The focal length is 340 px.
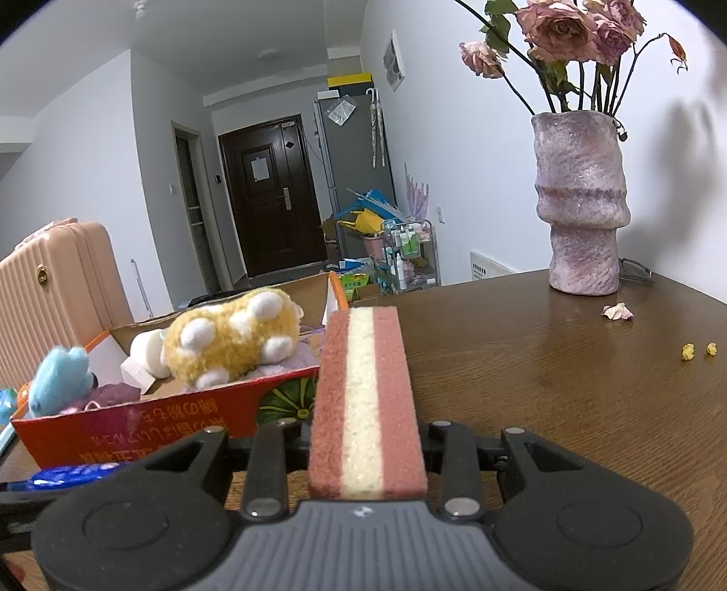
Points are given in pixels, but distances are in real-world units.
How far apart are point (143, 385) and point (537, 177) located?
0.55m

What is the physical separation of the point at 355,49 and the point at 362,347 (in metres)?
3.85

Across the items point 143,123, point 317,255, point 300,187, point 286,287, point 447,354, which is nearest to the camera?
point 447,354

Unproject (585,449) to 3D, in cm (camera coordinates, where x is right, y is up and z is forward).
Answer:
(13.8, -7.6, 16.8)

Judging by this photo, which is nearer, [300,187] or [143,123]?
[143,123]

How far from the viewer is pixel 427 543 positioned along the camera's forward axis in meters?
0.05

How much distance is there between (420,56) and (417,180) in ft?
2.73

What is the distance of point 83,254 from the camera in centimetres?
34.4

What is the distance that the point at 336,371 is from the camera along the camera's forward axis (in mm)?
109

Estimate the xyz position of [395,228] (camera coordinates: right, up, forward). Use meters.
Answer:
(0.176, 0.569, 1.881)

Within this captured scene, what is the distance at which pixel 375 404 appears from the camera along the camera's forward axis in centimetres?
9.5

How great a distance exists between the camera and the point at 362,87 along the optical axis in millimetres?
2403

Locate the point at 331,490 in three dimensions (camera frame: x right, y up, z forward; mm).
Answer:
(-8, -38, 73)

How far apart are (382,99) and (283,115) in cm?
222.1

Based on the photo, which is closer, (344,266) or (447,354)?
(447,354)

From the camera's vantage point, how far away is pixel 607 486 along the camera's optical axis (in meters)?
0.05

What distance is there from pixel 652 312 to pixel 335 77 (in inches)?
125.08

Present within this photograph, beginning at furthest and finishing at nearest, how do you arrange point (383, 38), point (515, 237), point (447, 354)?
point (383, 38) > point (515, 237) > point (447, 354)

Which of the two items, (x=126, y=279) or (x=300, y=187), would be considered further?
(x=300, y=187)

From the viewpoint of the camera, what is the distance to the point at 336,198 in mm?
2719

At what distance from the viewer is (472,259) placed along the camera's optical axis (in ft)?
4.42

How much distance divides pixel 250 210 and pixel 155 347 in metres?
4.45

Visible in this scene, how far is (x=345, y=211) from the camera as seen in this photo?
2648 mm
